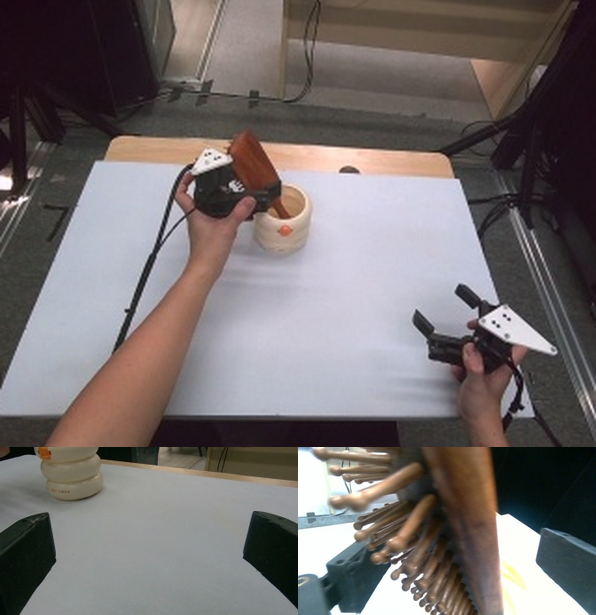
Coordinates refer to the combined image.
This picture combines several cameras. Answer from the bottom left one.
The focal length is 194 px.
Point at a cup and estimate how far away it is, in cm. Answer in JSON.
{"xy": [69, 466], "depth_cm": 30.1}
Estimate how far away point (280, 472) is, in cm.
124.9
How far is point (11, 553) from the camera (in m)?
0.061
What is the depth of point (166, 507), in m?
0.302
